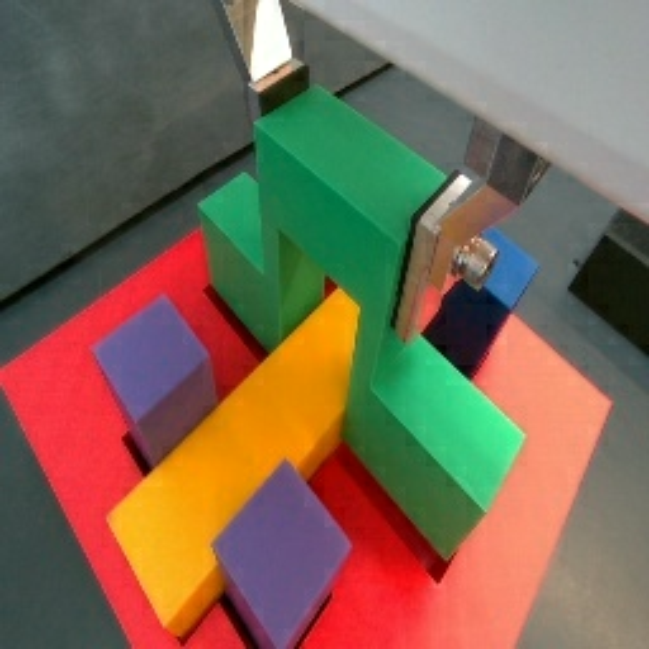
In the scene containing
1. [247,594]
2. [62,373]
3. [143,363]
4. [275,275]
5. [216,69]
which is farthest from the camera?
[216,69]

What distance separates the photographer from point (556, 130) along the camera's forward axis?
59 millimetres

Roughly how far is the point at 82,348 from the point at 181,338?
8.9cm

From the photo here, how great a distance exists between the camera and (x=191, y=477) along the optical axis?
0.487ft

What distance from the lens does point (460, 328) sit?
0.194 metres

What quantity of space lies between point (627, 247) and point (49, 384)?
37.9cm

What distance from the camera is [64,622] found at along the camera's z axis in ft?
0.630

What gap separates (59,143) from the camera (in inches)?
11.07

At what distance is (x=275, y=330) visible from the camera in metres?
0.192

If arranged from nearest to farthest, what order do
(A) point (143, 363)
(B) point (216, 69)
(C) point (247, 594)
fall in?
(C) point (247, 594), (A) point (143, 363), (B) point (216, 69)

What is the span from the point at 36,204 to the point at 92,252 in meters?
0.042

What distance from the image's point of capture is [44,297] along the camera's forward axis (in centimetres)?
27.8

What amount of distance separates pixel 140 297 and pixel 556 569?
0.264m

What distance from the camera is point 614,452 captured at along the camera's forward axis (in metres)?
0.266

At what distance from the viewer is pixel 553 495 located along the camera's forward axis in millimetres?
191

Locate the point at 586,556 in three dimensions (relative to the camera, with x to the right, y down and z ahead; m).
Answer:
(0.159, 0.102, 0.232)

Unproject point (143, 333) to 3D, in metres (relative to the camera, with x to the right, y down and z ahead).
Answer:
(-0.064, 0.002, 0.146)

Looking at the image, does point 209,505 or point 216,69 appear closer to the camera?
point 209,505

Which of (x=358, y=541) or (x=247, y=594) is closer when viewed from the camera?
(x=247, y=594)

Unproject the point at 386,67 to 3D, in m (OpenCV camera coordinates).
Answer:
(0.085, -0.237, 0.480)

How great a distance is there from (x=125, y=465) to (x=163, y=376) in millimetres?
60

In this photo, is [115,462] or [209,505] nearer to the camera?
[209,505]

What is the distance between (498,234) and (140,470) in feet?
0.630
